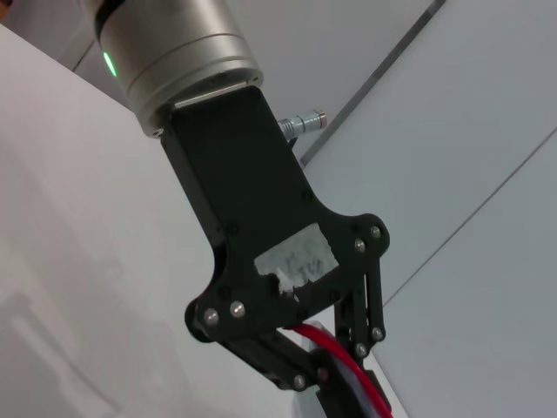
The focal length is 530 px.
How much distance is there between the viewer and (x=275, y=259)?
0.222 metres

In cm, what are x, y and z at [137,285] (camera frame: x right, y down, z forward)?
(-12.6, 6.4, 45.4)

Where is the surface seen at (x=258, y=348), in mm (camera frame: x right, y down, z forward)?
(-11, 59, 225)

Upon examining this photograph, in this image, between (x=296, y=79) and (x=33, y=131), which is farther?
(x=296, y=79)

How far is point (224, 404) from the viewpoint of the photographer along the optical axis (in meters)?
0.424

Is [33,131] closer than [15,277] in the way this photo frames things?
No

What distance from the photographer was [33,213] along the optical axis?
1.391 ft

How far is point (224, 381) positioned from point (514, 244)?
0.470m

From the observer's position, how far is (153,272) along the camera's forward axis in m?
0.484

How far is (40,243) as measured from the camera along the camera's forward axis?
1.332 feet

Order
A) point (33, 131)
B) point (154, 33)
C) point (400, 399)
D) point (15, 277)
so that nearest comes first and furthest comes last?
point (154, 33) → point (15, 277) → point (33, 131) → point (400, 399)

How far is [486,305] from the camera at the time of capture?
72.3cm

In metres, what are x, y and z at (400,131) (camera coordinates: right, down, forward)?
(0.200, -0.136, 0.910)

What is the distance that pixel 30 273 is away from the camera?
0.377 metres

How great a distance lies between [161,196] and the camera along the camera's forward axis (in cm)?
60.0

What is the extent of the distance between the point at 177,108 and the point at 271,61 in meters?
0.755

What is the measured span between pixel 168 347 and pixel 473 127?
0.600 meters

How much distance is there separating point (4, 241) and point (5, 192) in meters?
0.056

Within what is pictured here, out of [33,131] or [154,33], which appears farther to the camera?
[33,131]

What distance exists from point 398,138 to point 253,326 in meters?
0.745

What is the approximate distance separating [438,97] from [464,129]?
3.29 inches

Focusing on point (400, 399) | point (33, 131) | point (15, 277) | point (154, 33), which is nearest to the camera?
point (154, 33)

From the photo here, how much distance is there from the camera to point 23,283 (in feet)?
1.199
